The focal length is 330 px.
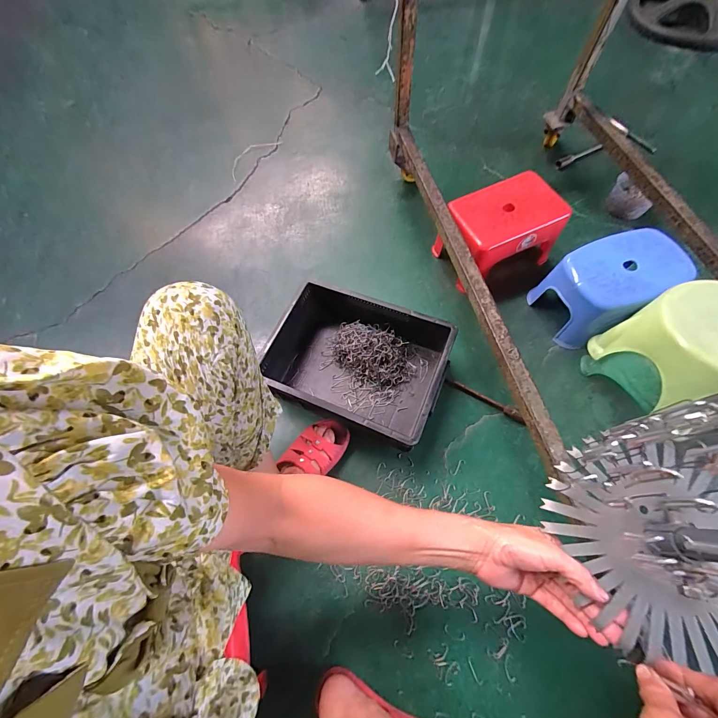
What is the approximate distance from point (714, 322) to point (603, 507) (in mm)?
446

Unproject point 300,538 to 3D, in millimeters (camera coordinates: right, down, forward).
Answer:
(-56, 171, 310)

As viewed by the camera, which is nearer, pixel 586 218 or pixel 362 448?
pixel 362 448

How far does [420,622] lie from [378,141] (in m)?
1.334

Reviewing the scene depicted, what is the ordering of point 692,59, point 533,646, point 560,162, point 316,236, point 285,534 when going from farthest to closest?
1. point 692,59
2. point 560,162
3. point 316,236
4. point 533,646
5. point 285,534

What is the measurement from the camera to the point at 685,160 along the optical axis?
1.095 m

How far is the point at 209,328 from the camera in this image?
37.8 centimetres

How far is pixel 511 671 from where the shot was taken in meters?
0.516

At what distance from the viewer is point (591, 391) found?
704 millimetres

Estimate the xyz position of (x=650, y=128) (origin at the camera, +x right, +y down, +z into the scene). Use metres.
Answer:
(1.033, -0.815, 1.152)

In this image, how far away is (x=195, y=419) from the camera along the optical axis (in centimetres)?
22.5

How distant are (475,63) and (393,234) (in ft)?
3.991

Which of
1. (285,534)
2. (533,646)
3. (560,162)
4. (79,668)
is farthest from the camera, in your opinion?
(560,162)

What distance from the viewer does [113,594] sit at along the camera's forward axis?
19.2cm

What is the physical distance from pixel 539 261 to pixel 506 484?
558 millimetres

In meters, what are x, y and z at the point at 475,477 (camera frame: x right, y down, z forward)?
(0.227, 0.232, 0.633)

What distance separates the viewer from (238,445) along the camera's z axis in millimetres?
464

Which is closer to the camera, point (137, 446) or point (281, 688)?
point (137, 446)

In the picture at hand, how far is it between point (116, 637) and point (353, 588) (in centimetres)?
46.6

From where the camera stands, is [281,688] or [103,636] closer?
[103,636]

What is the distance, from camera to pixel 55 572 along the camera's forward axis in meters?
0.154

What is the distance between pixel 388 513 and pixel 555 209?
0.755m

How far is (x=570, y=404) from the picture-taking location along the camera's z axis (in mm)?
687
